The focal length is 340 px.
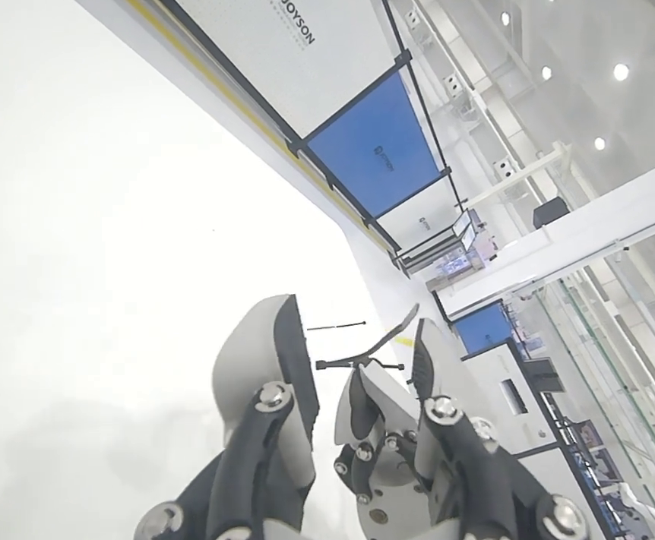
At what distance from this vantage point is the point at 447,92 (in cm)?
437.6

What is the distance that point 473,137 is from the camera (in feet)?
14.147

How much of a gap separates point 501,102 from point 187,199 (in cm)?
498.8

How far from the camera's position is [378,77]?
2.016 metres

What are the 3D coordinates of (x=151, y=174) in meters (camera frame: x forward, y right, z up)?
(0.328, -0.155, 0.082)

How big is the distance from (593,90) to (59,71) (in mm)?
4361

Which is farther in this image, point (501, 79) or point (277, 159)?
point (501, 79)

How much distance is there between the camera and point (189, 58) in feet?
6.311

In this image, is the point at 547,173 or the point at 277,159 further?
the point at 547,173

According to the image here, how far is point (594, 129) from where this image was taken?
11.196 feet

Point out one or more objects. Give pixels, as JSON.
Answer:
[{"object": "held zip tie", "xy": [342, 363]}]

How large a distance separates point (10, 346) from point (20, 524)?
81 millimetres

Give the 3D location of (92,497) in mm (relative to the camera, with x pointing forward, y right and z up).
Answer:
(171, -119, -117)

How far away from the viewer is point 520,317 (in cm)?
392.2

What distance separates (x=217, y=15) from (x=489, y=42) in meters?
3.993

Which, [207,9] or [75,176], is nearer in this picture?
[75,176]

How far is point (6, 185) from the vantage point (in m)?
0.217

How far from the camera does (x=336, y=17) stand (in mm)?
1763
